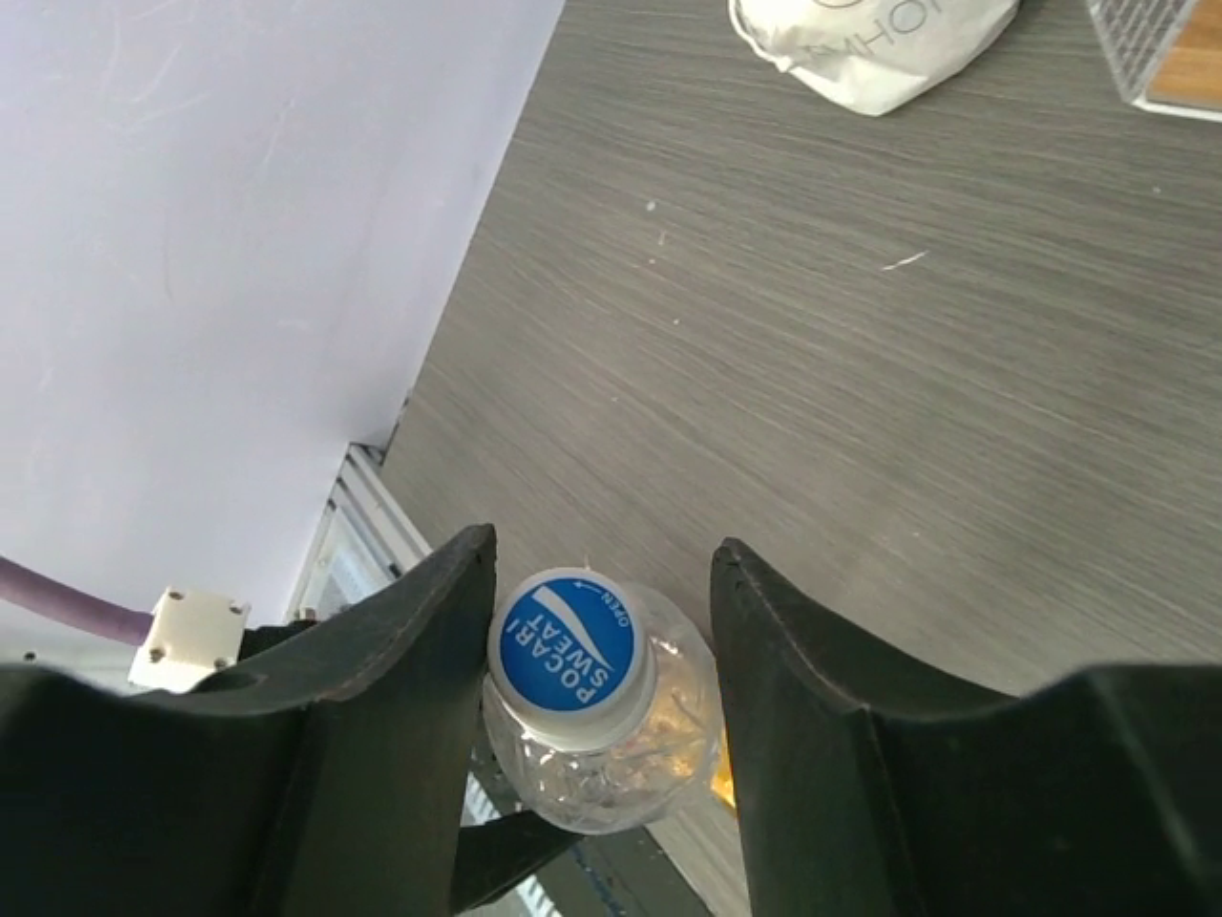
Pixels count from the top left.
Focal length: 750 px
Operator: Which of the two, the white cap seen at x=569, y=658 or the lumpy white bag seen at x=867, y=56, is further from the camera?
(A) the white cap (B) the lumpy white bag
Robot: (B)
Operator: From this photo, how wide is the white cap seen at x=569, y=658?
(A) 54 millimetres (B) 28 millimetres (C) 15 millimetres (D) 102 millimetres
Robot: (B)
